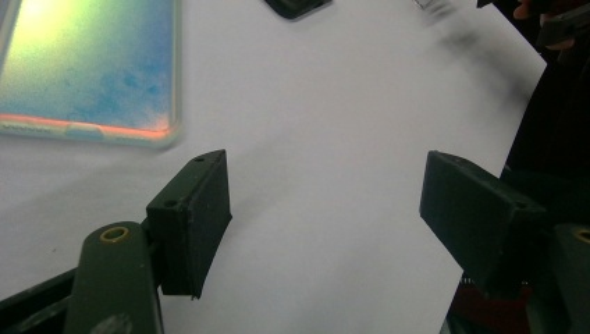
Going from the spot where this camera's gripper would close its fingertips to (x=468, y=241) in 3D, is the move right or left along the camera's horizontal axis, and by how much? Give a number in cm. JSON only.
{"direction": "right", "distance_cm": 3.6}

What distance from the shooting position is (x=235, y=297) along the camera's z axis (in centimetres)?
12.8

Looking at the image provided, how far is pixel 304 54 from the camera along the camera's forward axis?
0.215m

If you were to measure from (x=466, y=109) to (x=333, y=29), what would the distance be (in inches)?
6.14

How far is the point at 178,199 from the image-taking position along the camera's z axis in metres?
0.069

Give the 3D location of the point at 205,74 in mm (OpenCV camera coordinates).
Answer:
(-50, -52, 169)

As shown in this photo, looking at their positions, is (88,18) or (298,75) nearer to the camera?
(88,18)

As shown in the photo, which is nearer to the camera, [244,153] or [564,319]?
[564,319]

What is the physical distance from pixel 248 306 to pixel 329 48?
7.46 inches

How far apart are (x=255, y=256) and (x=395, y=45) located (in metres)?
0.240

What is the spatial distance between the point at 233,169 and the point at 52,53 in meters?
0.096

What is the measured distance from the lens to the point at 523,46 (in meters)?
0.456

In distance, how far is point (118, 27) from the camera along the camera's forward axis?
15.6cm

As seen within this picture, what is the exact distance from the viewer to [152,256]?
6.5 centimetres

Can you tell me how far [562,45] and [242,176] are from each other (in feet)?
1.032

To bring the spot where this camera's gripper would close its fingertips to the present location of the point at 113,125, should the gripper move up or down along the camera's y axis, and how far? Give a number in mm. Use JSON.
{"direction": "up", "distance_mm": 20}

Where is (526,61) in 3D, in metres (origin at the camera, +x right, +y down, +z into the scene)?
(0.335, -0.152, 0.433)

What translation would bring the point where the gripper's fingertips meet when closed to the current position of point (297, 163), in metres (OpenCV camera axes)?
(-0.009, -0.004, 0.061)

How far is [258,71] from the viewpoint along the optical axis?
0.188 meters

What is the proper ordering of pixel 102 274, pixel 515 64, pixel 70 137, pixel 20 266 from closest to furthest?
pixel 102 274
pixel 20 266
pixel 70 137
pixel 515 64

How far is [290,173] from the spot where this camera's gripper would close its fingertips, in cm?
5.8

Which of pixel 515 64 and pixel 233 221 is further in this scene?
pixel 515 64

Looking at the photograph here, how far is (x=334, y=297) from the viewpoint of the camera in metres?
0.149

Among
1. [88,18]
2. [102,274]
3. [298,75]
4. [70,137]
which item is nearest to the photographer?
[102,274]

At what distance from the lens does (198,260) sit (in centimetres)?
7.3

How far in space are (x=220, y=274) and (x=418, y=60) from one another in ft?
0.872

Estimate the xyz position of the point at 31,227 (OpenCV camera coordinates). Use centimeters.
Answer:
(-9.4, 2.1, 10.6)
